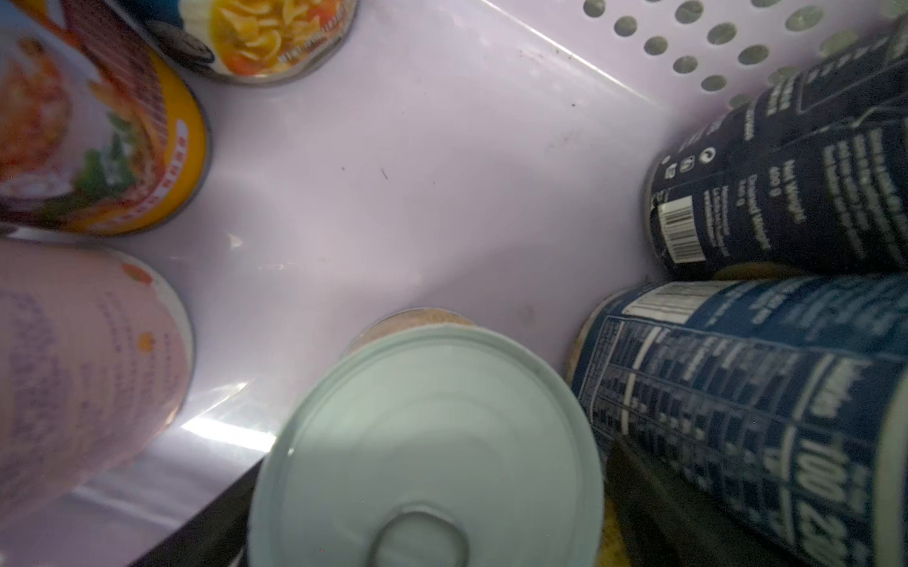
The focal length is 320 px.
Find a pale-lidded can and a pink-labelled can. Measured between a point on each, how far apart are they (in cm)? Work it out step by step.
Pale-lidded can: pixel (428, 432), depth ≈ 7.0 cm
Pink-labelled can: pixel (82, 367), depth ≈ 7.8 cm
Difference across the image ≈ 8.6 cm
Depth difference = 7.8 - 7.0 = 0.8 cm
Straight-line distance = sqrt(difference across the image^2 + depth difference^2) = sqrt(8.6^2 + 0.8^2) = 8.6 cm
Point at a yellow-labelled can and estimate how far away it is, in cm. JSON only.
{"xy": [99, 123], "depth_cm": 8.1}
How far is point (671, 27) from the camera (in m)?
0.12
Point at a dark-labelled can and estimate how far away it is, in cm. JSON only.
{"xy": [786, 185], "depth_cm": 8.8}
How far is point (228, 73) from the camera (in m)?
0.11
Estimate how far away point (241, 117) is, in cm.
12.1
